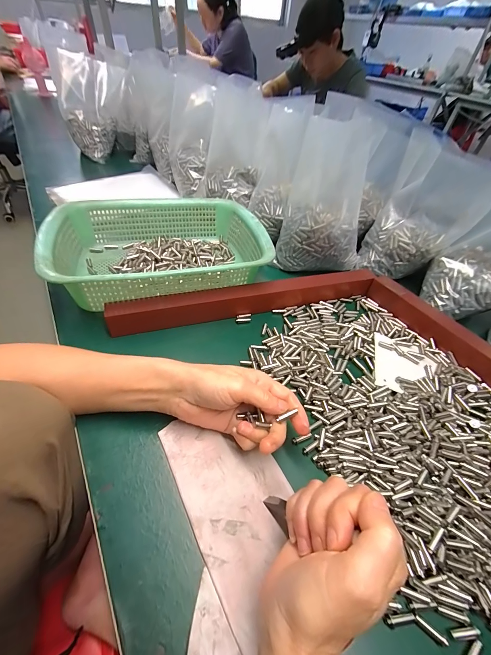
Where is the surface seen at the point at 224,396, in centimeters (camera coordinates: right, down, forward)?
(-1.8, 5.8, 23.0)

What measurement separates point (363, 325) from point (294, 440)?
21.2 cm

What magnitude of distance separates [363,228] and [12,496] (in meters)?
0.58

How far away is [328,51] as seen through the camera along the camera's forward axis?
1.04 m

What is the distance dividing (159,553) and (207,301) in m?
0.26

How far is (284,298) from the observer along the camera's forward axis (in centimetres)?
40.8

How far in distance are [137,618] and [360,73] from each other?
165.8 centimetres

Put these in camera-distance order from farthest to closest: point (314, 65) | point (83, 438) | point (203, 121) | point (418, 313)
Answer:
point (314, 65) > point (203, 121) > point (418, 313) > point (83, 438)

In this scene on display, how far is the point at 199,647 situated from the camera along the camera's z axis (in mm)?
175

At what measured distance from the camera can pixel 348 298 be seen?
448 mm

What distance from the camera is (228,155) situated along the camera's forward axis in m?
0.53

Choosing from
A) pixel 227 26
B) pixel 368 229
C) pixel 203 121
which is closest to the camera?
pixel 368 229

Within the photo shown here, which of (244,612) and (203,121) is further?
(203,121)

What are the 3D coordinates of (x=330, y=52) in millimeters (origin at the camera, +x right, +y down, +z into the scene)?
(328, -1059, 1052)

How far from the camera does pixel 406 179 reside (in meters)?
0.43

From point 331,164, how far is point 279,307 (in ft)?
0.79

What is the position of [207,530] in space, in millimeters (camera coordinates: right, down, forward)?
(-30, 162, 219)

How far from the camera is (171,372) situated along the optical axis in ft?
0.80

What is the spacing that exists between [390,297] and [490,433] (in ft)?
0.69

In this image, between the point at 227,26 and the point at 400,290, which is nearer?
the point at 400,290

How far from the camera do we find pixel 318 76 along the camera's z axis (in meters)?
1.16

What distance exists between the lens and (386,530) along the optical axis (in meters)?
0.14

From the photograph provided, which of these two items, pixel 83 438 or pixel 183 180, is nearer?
pixel 83 438
